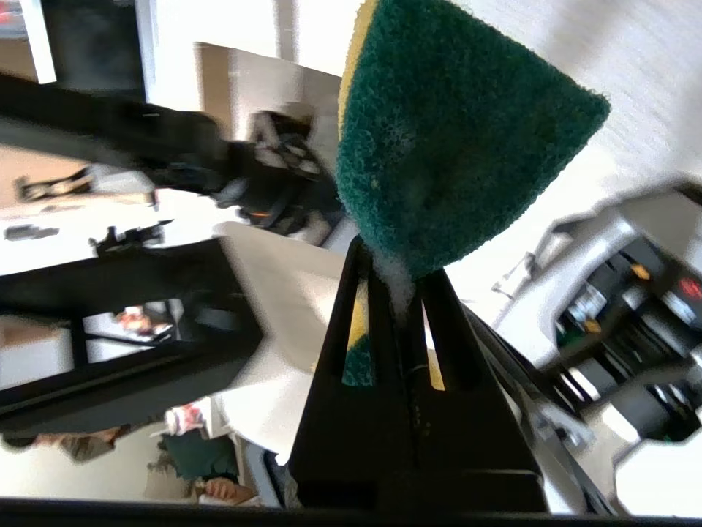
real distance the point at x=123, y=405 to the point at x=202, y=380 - 3.8 cm
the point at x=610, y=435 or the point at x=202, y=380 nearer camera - the point at x=202, y=380
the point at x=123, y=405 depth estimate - 23.0 cm
